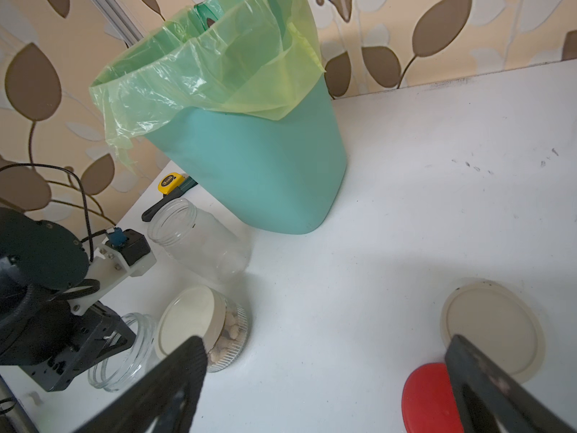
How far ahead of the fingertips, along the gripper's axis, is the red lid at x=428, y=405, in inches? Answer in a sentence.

The approach-axis offset between the TCP and the red lid at x=428, y=405 is 1.9 in.

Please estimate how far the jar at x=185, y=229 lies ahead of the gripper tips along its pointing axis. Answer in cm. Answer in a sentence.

Depth-wise, along the approach, the jar at x=185, y=229 lies in front of the fingers by 19.8 cm.

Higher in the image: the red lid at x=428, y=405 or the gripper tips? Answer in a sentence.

The gripper tips are higher in the image.

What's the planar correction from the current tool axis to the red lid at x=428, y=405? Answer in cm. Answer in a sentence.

The sideways and vertical offset from the gripper's axis to the red lid at x=428, y=405 is 8.5 cm to the right and 13.0 cm down.

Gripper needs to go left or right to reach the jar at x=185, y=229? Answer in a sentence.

The jar at x=185, y=229 is positioned to the gripper's left.

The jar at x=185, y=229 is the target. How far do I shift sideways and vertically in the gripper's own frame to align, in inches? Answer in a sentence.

To line the gripper up with the jar at x=185, y=229 in its own frame, it should move 6.9 in to the left and 2.6 in down.

